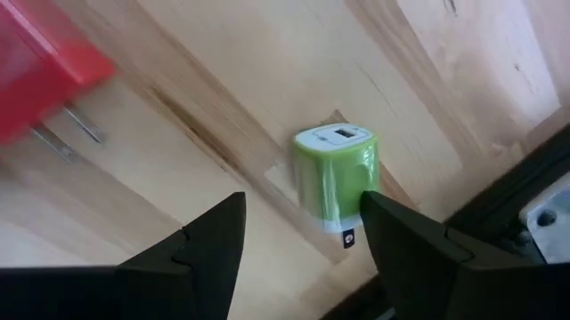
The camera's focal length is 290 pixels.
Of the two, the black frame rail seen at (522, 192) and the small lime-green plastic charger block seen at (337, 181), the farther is the black frame rail.
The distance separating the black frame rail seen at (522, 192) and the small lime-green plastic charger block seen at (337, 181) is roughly 4 inches.
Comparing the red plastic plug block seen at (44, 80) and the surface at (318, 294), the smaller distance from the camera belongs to the red plastic plug block seen at (44, 80).
